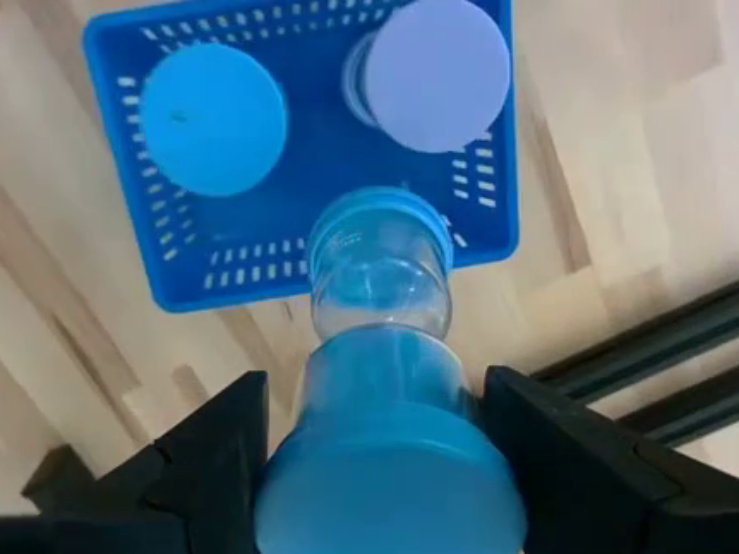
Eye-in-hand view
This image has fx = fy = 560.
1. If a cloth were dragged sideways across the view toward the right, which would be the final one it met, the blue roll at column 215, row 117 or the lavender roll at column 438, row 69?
the lavender roll
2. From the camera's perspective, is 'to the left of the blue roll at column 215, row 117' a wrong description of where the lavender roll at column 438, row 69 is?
yes
